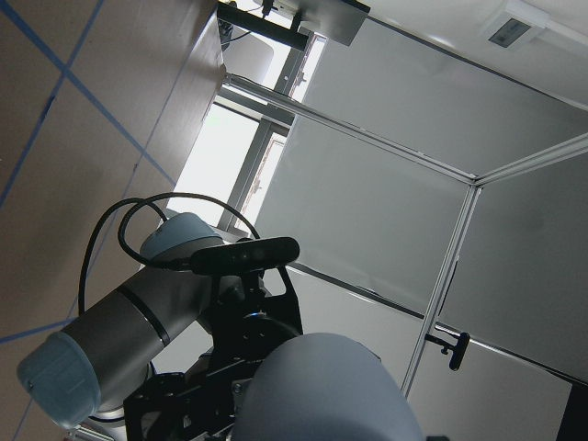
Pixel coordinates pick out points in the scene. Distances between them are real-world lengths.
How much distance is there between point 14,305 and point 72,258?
6.20 inches

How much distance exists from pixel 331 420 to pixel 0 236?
577 mm

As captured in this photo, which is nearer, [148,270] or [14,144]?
[148,270]

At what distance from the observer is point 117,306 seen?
1.401 ft

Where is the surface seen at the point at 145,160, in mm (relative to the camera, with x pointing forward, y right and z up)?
(992, -345, 144)

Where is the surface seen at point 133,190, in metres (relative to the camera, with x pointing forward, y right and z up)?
(0.990, -0.372, 0.074)

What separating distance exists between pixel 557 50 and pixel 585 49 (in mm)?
144

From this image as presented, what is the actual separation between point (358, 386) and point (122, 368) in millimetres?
308

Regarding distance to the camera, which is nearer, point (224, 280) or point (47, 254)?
point (224, 280)

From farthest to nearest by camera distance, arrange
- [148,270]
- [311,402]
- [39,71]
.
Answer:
[39,71], [148,270], [311,402]

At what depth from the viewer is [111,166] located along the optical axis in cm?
82.1

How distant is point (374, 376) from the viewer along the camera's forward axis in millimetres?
202

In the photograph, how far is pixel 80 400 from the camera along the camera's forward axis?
392mm

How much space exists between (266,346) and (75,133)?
522mm

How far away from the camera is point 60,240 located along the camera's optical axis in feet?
2.42

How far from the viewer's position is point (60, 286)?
81.0 centimetres

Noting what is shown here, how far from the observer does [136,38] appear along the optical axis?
711 millimetres

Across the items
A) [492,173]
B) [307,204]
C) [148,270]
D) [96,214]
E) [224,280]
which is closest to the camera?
[224,280]

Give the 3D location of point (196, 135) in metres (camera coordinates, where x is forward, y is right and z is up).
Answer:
(1.341, -0.307, 0.273)

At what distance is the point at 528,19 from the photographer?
221.7 cm

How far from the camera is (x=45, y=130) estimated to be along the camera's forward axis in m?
0.57

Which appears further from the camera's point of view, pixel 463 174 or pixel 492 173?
pixel 463 174

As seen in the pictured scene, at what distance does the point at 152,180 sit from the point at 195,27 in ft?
1.27
